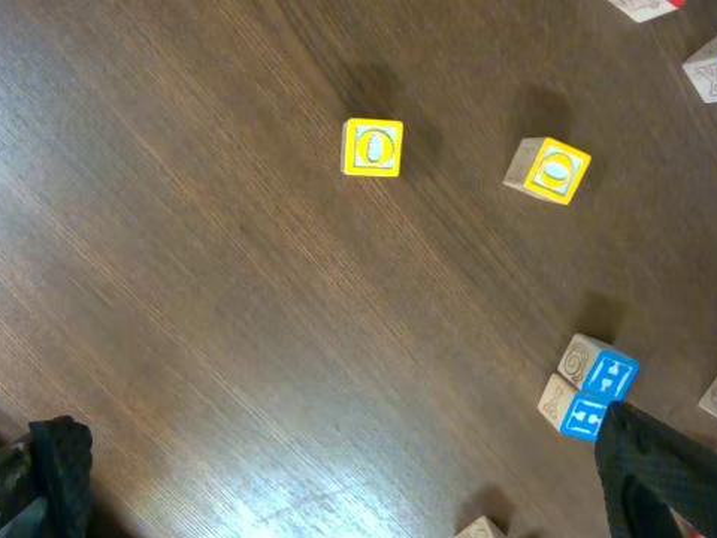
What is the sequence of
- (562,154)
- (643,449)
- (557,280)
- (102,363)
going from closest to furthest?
1. (643,449)
2. (562,154)
3. (102,363)
4. (557,280)

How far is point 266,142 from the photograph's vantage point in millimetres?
290

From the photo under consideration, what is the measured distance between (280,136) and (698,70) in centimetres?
25.6

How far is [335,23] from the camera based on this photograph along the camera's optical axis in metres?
0.28

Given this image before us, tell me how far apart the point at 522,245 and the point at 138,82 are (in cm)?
25.8

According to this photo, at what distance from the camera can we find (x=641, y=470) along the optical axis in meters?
0.08

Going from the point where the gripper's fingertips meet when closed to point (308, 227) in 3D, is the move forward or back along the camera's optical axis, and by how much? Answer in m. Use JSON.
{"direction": "forward", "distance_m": 0.210}

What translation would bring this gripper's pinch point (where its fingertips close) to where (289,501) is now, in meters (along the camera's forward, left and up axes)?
(0.252, 0.044, -0.134)

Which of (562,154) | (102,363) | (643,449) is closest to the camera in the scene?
(643,449)

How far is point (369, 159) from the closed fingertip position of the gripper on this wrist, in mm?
200

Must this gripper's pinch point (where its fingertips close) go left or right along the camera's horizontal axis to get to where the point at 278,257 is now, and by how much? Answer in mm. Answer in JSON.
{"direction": "left", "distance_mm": 44}

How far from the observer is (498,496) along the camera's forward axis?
1.203 ft

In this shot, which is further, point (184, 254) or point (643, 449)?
point (184, 254)

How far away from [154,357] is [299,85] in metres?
0.20

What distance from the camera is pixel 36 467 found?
7.0cm

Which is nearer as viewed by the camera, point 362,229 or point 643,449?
point 643,449

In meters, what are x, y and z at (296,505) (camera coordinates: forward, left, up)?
(0.349, 0.045, -0.172)

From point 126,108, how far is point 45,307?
0.14 metres

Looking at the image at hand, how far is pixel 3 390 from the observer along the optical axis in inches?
11.98

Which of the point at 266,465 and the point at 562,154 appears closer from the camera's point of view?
the point at 562,154

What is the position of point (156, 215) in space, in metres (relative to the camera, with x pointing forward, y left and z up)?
(0.292, 0.125, 0.033)

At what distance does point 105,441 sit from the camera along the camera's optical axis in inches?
12.61

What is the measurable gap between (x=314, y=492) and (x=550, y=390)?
182mm

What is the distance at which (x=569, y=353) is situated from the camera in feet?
1.11

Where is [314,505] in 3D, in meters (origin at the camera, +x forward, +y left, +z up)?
(0.350, 0.033, -0.173)

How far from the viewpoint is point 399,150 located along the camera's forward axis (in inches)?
10.68

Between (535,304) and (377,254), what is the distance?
11.4 cm
